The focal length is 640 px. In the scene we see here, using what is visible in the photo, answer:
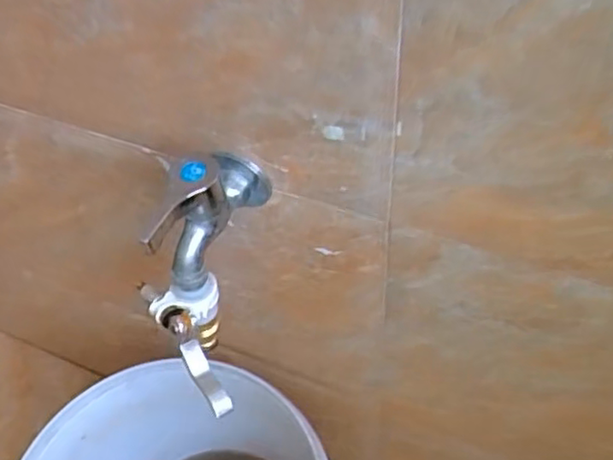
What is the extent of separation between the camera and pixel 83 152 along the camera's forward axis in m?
0.48

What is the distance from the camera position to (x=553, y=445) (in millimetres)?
521

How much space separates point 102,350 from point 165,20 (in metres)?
0.63

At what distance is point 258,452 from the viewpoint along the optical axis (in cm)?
77.0

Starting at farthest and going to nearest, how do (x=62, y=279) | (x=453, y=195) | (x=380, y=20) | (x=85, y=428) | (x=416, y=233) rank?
1. (x=62, y=279)
2. (x=85, y=428)
3. (x=416, y=233)
4. (x=453, y=195)
5. (x=380, y=20)

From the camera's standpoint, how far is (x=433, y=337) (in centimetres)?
46.9

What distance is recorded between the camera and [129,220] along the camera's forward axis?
1.747 ft

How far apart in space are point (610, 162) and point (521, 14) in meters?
0.08

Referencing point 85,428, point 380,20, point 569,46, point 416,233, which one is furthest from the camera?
point 85,428

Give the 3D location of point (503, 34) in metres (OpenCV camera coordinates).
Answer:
(0.080, -0.079, 0.258)

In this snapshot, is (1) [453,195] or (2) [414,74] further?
(1) [453,195]

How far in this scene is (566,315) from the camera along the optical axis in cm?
38.2

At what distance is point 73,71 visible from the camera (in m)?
0.41

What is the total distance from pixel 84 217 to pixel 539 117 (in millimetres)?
413

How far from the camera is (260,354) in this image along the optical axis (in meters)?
0.65

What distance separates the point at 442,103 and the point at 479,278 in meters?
0.14

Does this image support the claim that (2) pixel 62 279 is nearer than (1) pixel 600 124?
No

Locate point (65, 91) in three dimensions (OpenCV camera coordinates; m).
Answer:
(-0.160, -0.092, 0.429)

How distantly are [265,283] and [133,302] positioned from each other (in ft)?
0.80

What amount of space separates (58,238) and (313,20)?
423 mm

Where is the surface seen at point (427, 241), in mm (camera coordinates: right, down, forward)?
(73, 7, 386)

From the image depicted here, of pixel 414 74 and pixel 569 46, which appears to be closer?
pixel 569 46

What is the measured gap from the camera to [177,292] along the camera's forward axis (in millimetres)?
402
